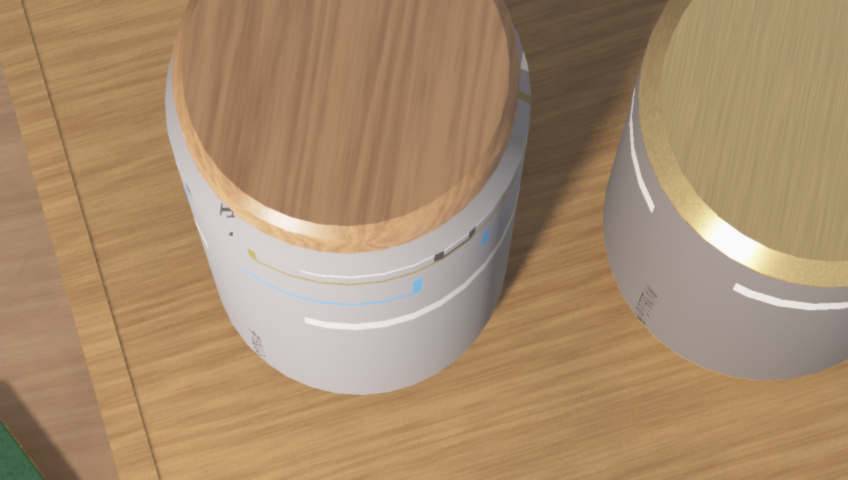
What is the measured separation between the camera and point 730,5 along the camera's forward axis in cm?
53.5

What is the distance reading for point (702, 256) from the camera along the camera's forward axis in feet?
1.772

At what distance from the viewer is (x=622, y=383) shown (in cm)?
63.0

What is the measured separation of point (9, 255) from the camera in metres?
1.287

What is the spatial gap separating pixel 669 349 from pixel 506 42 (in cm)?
15.9

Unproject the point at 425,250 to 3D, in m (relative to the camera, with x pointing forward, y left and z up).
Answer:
(0.501, 0.000, -0.002)

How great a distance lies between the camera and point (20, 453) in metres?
1.233

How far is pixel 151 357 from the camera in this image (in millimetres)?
630

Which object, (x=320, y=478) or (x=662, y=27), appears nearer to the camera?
(x=662, y=27)

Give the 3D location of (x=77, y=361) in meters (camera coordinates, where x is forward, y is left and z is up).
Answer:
(1.276, 0.162, -0.057)

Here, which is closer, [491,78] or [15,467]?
[491,78]

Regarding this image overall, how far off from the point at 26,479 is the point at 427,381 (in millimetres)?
631

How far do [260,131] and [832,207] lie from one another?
0.116 metres

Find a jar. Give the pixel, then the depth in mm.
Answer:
(352,176), 484 mm

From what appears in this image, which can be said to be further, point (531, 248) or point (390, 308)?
point (531, 248)

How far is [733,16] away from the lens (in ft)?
1.754

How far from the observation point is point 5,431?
1.235 meters

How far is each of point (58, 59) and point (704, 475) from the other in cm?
18.0
